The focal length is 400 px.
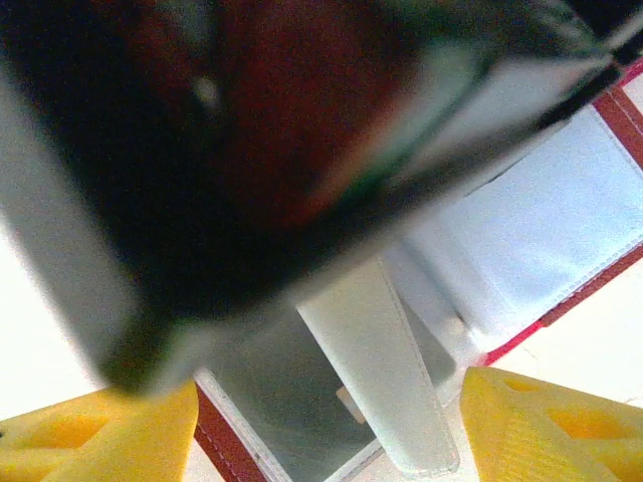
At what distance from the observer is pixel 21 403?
0.13m

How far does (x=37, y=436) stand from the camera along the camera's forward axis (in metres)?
0.06

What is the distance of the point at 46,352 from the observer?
12.6 centimetres

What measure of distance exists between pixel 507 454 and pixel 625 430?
0.063ft

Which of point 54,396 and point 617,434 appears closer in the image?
point 617,434

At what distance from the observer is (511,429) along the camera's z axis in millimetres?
69

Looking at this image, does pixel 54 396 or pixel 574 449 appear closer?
pixel 574 449

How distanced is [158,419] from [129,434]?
1.1 cm

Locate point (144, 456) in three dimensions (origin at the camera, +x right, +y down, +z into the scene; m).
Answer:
(-0.031, 0.038, 0.069)

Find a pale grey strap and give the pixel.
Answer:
(378, 372)

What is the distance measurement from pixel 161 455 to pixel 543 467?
2.66 inches

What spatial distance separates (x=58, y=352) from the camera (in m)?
0.13

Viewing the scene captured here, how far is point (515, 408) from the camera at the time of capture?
6.9 centimetres

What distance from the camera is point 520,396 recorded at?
7.3 cm

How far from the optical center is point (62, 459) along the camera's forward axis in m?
0.06

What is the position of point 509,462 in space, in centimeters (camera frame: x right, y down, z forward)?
(3.4, 4.0, 7.1)

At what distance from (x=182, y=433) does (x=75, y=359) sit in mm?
63
